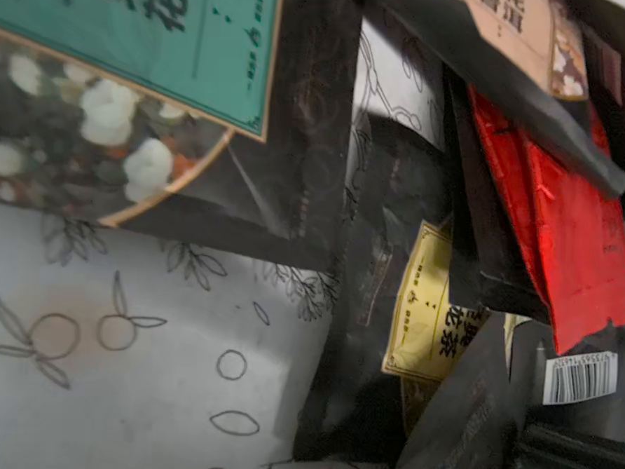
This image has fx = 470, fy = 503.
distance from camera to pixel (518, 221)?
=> 11.0cm
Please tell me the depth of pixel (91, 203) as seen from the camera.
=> 7.8cm
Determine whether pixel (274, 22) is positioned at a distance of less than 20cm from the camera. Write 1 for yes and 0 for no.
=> 1
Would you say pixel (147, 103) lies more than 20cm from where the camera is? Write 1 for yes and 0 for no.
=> 0
